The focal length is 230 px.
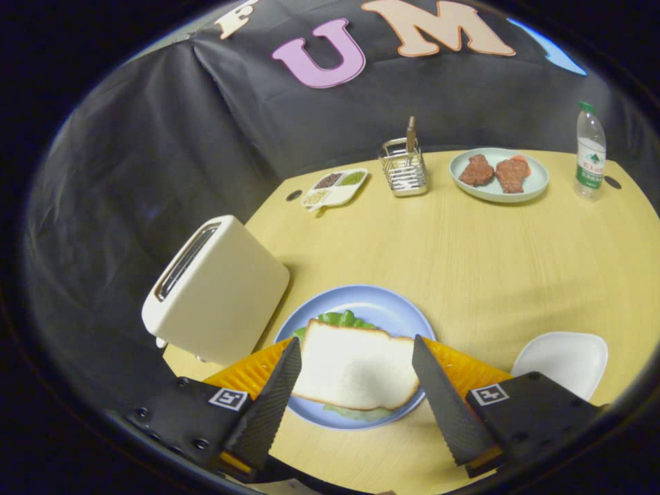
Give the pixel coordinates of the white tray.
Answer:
[564,361]

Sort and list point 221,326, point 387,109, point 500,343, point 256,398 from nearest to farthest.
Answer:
point 256,398 → point 500,343 → point 221,326 → point 387,109

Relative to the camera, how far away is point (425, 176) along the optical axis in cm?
39.9

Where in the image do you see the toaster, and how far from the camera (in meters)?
(216, 289), 0.277 meters

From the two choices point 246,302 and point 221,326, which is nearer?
point 221,326

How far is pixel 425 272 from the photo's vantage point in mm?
294

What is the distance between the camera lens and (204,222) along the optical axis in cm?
79.6

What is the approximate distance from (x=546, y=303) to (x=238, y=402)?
12.37 inches

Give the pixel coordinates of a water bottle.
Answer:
(590, 152)

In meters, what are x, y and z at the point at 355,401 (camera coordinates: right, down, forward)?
(0.020, 0.181, 0.179)

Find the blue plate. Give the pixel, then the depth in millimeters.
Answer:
(388, 313), 257 millimeters

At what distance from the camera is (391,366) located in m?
0.192

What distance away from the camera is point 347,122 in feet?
2.217

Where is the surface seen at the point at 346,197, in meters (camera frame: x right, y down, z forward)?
(0.036, -0.130, 0.502)

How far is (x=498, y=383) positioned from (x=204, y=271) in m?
0.313

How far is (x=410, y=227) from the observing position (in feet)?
1.205

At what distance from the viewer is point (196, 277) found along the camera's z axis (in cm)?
25.2

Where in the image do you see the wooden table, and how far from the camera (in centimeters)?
(499, 261), 24.3 centimeters

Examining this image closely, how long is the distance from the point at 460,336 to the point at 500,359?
6.1 cm

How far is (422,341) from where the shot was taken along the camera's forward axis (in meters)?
0.123

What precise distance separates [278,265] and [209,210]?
62.3 centimetres

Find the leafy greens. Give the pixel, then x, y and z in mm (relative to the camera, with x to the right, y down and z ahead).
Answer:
(344, 319), at (16, 101, 265)

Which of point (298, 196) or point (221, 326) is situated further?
point (298, 196)
